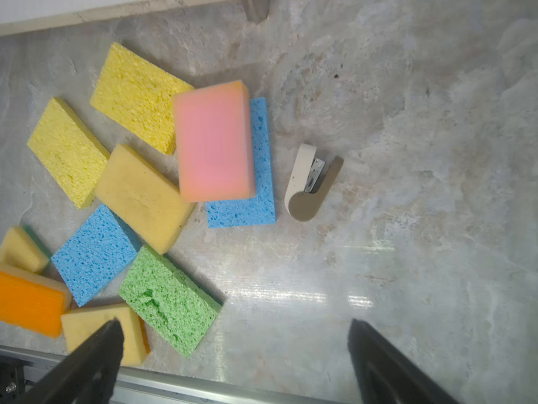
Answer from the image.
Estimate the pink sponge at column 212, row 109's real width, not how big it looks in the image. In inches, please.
3.0 inches
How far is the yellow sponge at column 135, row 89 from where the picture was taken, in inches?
11.2 inches
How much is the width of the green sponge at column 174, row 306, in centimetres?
7.5 centimetres
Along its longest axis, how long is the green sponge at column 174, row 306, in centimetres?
11.6 centimetres
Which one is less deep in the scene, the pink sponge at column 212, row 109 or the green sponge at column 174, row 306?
the pink sponge
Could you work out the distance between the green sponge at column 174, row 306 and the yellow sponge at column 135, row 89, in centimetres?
24.3 centimetres
